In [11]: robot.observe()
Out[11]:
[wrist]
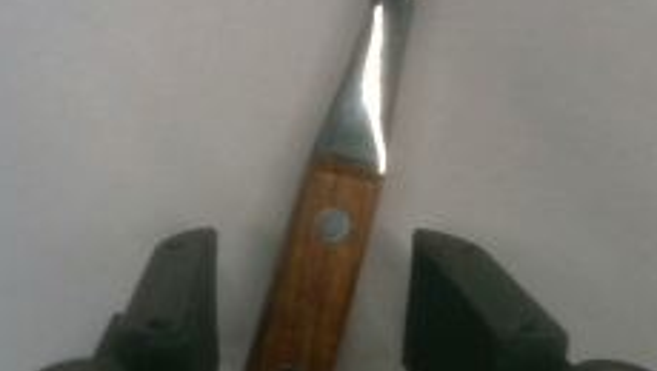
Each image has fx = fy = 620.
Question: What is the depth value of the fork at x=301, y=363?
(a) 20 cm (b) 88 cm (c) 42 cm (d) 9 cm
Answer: (d)

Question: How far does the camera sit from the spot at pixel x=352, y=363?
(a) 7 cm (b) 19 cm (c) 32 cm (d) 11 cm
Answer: (d)

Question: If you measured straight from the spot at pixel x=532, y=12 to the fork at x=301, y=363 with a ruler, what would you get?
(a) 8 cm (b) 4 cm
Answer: (a)

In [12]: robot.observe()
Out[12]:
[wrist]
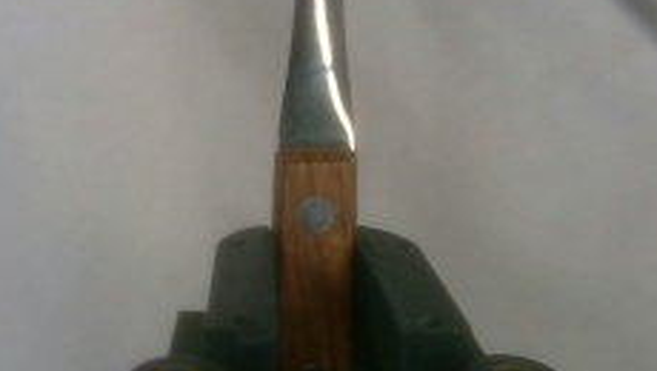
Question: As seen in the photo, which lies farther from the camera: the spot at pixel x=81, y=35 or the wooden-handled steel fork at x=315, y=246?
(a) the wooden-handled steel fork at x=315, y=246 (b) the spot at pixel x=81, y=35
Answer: (b)

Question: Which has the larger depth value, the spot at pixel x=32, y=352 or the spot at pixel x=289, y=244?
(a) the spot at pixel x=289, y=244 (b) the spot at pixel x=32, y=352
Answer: (b)

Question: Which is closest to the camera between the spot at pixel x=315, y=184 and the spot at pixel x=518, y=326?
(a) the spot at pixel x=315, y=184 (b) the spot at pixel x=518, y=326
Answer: (a)

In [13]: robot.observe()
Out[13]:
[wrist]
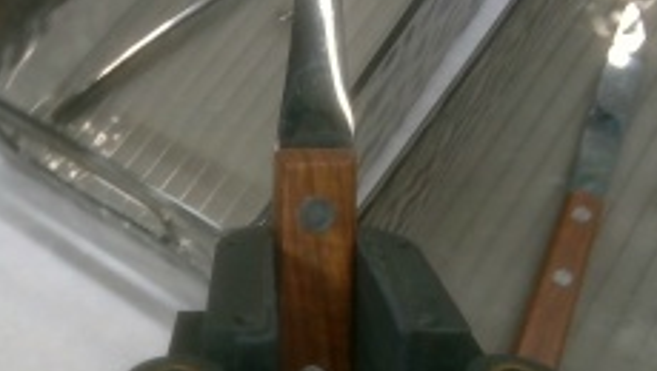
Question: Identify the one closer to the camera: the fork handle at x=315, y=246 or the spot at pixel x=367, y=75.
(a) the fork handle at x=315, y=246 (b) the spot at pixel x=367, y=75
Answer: (a)

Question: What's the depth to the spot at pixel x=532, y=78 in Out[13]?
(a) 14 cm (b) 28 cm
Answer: (b)

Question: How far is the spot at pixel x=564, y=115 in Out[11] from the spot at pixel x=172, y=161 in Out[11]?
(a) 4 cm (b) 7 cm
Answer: (b)

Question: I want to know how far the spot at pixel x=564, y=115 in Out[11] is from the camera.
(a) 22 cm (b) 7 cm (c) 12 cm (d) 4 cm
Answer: (c)

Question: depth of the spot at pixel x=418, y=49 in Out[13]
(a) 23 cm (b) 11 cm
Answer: (a)

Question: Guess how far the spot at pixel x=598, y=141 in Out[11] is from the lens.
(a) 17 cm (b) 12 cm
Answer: (b)

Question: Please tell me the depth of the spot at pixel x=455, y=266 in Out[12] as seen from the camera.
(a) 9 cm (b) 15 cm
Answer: (b)

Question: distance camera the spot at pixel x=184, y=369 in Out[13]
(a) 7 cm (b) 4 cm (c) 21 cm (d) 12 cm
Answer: (a)

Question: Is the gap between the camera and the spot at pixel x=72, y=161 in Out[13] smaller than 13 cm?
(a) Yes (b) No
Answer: (b)

